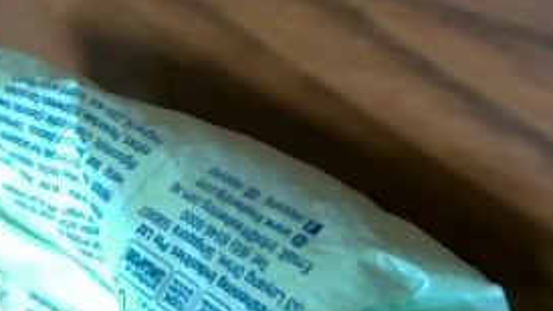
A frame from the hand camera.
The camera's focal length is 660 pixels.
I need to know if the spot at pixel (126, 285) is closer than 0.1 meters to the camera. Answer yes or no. Yes.
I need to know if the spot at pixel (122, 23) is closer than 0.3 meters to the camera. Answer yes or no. Yes.
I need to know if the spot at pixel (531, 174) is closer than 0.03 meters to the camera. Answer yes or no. No.
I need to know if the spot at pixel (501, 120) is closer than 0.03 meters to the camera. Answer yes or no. No.
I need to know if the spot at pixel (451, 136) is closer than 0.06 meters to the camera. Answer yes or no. No.
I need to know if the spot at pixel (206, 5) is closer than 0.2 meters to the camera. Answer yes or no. Yes.
